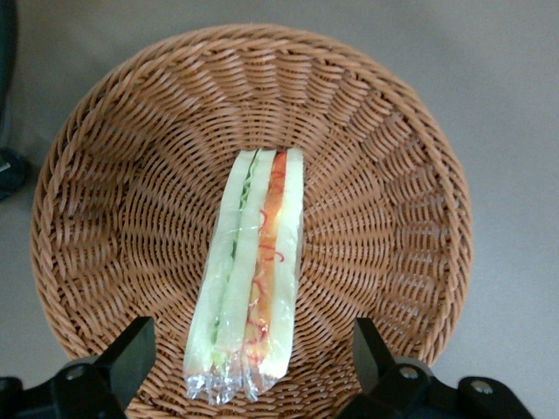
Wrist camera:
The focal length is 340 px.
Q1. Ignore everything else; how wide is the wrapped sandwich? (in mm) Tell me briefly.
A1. The true width of the wrapped sandwich is 51 millimetres.

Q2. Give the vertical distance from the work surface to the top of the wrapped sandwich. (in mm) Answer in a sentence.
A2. Measured up from the work surface, the highest point of the wrapped sandwich is at 133 millimetres.

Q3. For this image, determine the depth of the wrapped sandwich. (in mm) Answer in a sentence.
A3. Seen from the camera, the wrapped sandwich lies at a depth of 160 millimetres.

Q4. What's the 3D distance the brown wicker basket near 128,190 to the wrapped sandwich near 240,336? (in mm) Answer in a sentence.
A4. Measured point to point, the brown wicker basket near 128,190 and the wrapped sandwich near 240,336 are 159 millimetres apart.

